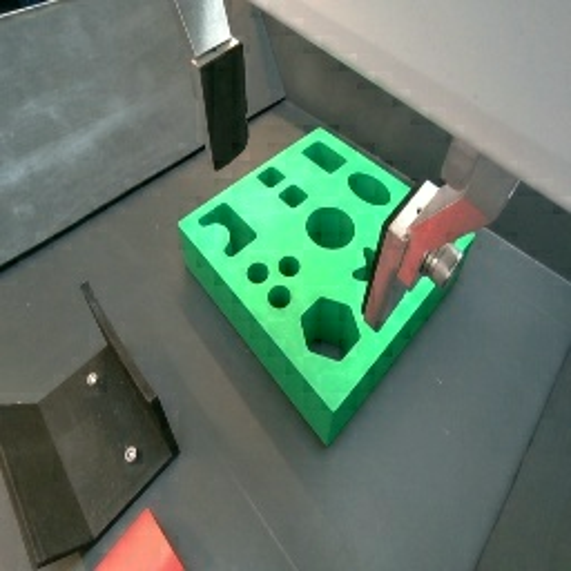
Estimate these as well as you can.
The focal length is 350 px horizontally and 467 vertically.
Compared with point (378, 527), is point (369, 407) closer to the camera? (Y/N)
N

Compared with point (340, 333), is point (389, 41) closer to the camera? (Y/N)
Y

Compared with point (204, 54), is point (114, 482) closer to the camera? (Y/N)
N

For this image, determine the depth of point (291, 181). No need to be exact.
42 cm

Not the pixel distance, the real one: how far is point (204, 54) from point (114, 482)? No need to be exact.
26 cm

